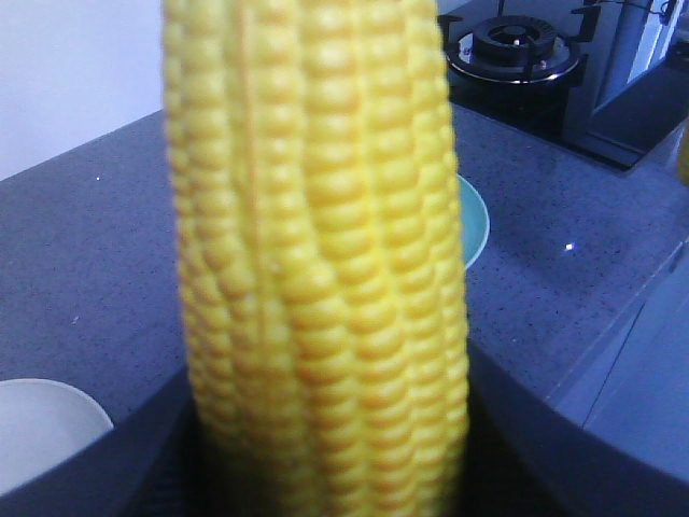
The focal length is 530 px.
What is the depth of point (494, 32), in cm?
78.4
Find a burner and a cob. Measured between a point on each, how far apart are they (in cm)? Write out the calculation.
Burner: at (508, 49), depth ≈ 75.0 cm
Cob: at (312, 156), depth ≈ 7.0 cm
Gap across the image ≈ 35.4 cm
Depth gap = 75.0 − 7.0 = 68.0 cm
Total distance = √(gap across the image² + depth gap²) = √(35.4² + 68.0²) = 76.7 cm
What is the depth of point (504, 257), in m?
0.53
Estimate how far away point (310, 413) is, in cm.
7.8
